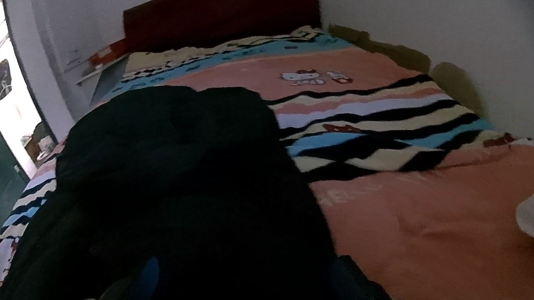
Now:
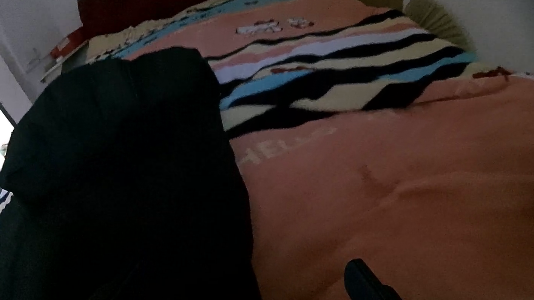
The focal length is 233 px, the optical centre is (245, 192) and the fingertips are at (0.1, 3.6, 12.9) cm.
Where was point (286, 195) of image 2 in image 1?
[351, 230]
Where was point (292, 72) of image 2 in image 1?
[343, 132]
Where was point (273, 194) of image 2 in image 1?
[340, 230]
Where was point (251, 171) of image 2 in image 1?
[327, 211]
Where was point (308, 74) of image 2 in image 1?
[358, 137]
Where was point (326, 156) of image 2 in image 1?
[376, 205]
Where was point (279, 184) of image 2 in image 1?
[344, 223]
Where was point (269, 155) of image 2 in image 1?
[337, 201]
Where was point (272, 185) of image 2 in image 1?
[339, 223]
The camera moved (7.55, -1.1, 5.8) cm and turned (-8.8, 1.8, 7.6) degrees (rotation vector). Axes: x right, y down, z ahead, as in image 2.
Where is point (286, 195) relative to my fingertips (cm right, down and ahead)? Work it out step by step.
In image 1: (351, 230)
Lens distortion: too large to triangulate
Depth ≈ 16.9 cm
Right of the camera = (x - centre x) × depth / focal length = (286 - 245) × 16.9 / 233 = 3.0 cm
Down from the camera = (y - centre y) × depth / focal length = (195 - 192) × 16.9 / 233 = 0.2 cm
From the fingertips = (right, down, depth) - fingertips = (3.0, 0.2, 16.9) - (0.1, 3.6, 12.9) = (2.9, -3.4, 4.0) cm
Between the fingers? no
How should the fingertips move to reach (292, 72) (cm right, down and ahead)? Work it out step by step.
In image 1: (343, 132)
Lens distortion: too large to triangulate
Depth ≈ 27.3 cm
Right of the camera ≈ 6.2 cm
Down from the camera ≈ -15.8 cm
From the fingertips = (right, down, depth) - fingertips = (6.2, -15.8, 27.3) - (0.1, 3.6, 12.9) = (6.1, -19.4, 14.4) cm
Between the fingers? no
